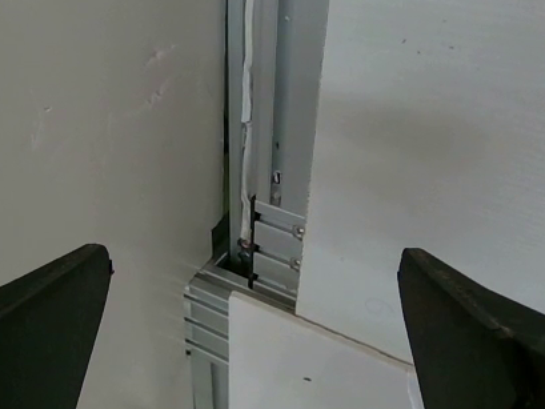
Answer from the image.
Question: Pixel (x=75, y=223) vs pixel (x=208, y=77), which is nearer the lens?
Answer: Pixel (x=75, y=223).

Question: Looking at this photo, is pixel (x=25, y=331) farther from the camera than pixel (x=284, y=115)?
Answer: No.

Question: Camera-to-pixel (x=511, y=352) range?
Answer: Roughly 79 millimeters.

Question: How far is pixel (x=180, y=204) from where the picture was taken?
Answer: Roughly 371 millimeters.

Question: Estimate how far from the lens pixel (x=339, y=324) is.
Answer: Roughly 362 millimeters.

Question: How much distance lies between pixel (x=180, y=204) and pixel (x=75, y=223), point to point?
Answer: Roughly 107 millimeters.

